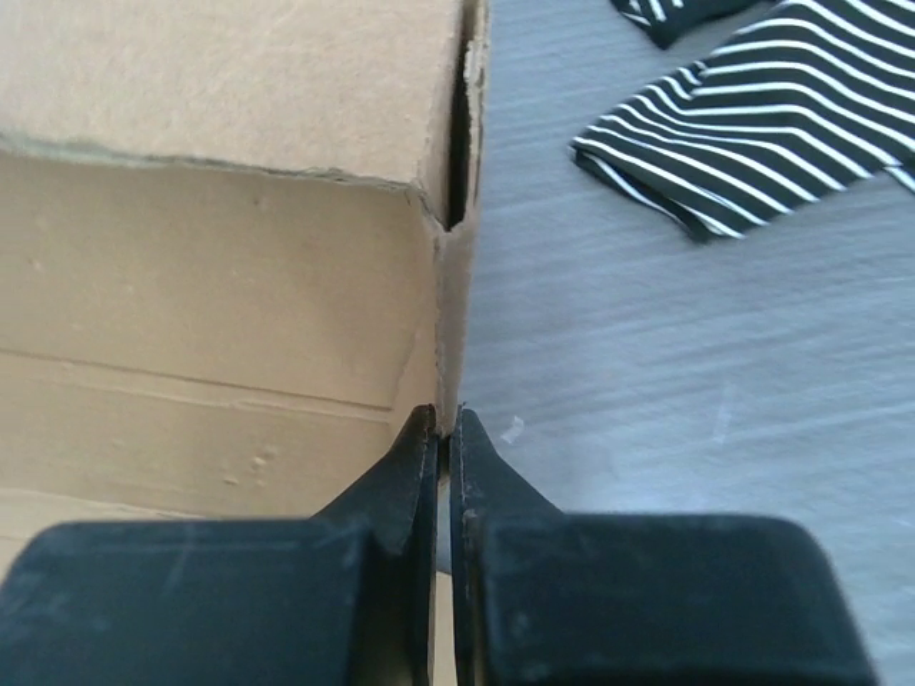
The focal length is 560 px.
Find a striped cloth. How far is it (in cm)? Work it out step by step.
Position in the image: (798, 107)
Edge pixels: (733, 38), (780, 215)
Size in pixels = √((780 - 733)² + (215 - 38)²) = 183 px
Actual size ≈ 8.9 cm
Distance = focal length × actual size / size in pixels = 560 × 8.9 / 183 = 27.2 cm
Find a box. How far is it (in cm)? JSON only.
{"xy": [186, 343], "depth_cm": 21.2}
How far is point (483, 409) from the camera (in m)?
0.25
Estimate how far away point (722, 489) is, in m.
0.24
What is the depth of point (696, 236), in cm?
26.6
